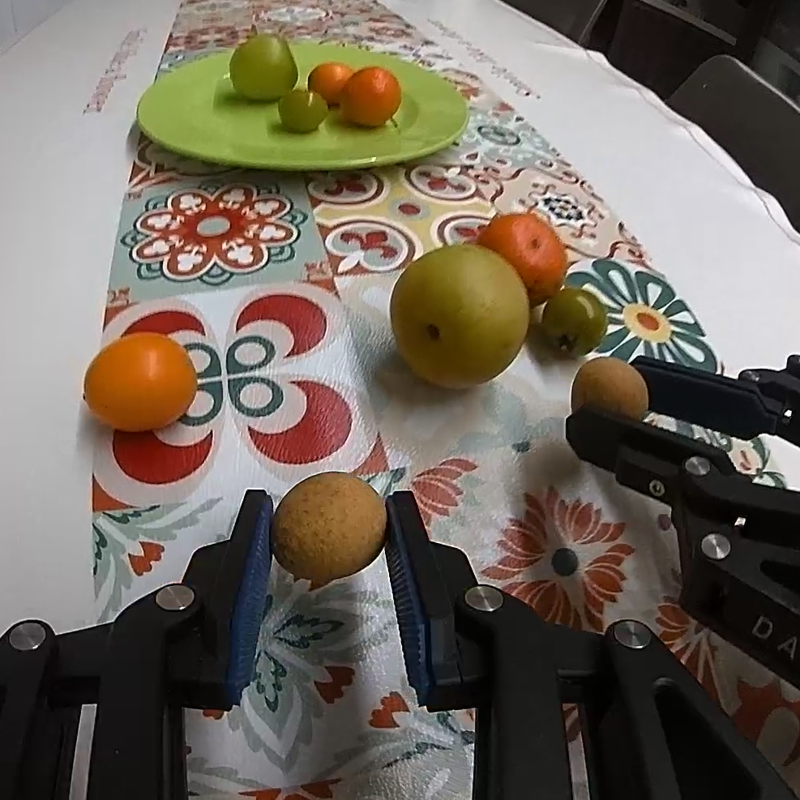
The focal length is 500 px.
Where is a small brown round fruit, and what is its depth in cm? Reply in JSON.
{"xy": [328, 536], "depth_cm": 10.3}
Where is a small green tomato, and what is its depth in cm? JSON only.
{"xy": [574, 317], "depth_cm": 17.8}
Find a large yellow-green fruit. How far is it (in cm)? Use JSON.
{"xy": [460, 317], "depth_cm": 14.6}
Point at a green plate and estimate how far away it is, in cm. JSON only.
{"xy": [205, 129], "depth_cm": 27.5}
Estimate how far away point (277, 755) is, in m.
0.11
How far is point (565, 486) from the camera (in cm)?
15.9
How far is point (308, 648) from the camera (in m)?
0.13
